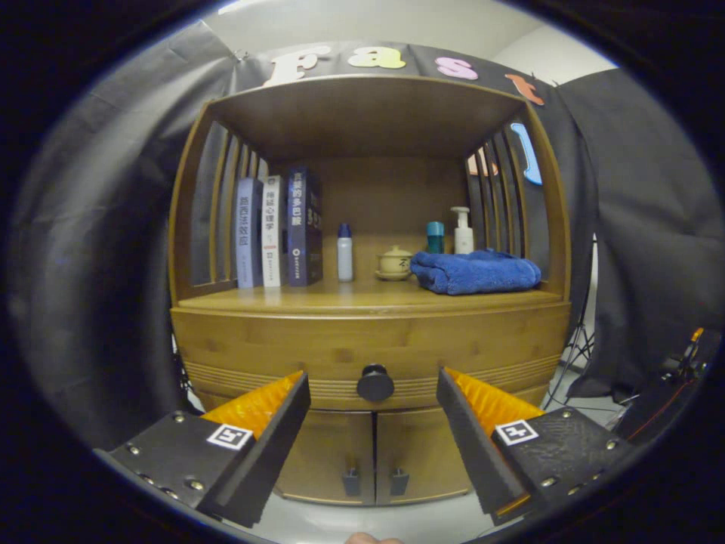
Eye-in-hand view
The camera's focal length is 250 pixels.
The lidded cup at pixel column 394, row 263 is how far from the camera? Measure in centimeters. Approx. 50.6 centimeters
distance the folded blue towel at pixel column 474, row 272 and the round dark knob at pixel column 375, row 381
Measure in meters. Approx. 0.202 meters
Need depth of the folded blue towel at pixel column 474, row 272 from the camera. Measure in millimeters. Approx. 305 millimeters
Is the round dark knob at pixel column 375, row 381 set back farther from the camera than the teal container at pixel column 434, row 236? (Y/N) N
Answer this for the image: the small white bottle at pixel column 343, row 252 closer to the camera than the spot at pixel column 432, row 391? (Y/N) N
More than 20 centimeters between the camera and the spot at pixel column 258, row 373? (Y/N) Y
